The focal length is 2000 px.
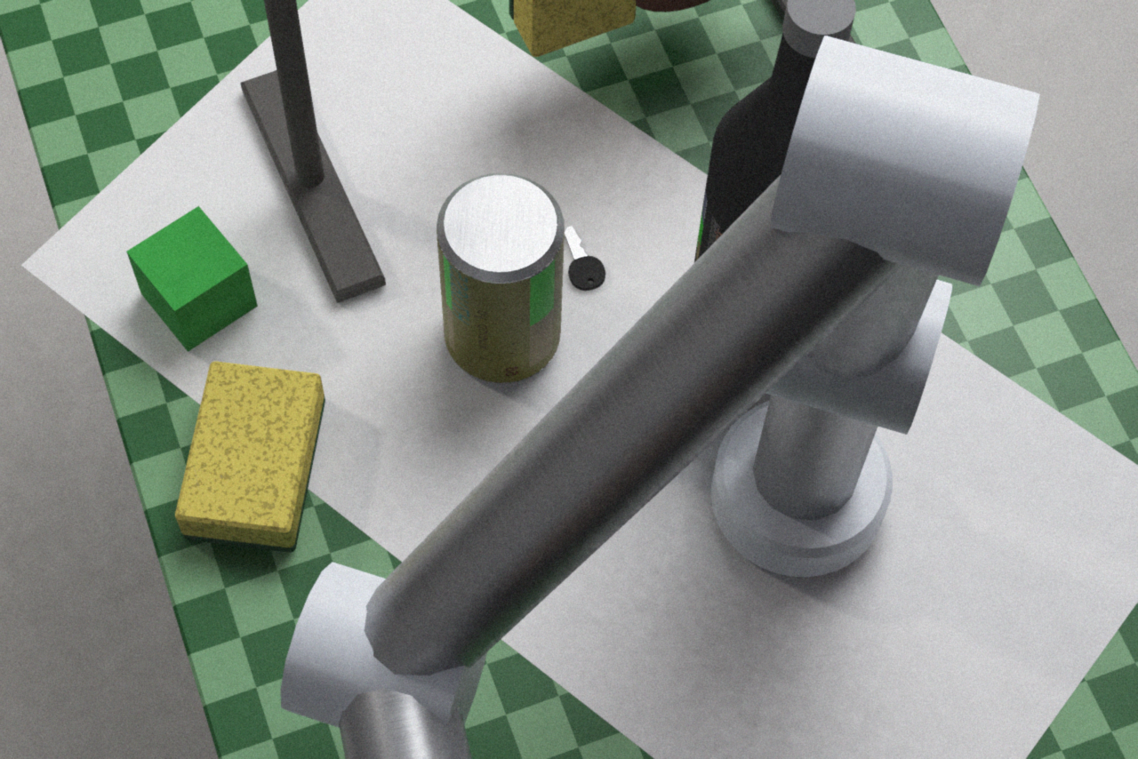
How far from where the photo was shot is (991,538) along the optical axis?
1.086 meters

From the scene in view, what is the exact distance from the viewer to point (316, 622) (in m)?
0.900

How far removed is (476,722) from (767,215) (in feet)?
1.316

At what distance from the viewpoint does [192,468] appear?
1.061m

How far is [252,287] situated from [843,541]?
35.7cm

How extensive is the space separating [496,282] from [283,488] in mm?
162

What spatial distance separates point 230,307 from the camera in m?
1.121

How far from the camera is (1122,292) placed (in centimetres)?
190.1

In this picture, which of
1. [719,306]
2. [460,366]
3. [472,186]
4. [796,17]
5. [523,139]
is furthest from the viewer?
[523,139]

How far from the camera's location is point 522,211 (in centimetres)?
103.0

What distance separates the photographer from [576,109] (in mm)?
1207

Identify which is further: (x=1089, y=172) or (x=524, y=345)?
(x=1089, y=172)

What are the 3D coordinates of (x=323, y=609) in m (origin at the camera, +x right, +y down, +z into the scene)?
(-0.111, 0.104, 0.903)

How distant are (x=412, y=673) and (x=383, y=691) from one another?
1.5cm

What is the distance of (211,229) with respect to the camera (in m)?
1.108

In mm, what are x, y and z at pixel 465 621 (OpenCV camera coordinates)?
(-45, 105, 865)

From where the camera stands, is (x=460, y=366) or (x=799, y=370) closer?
(x=799, y=370)
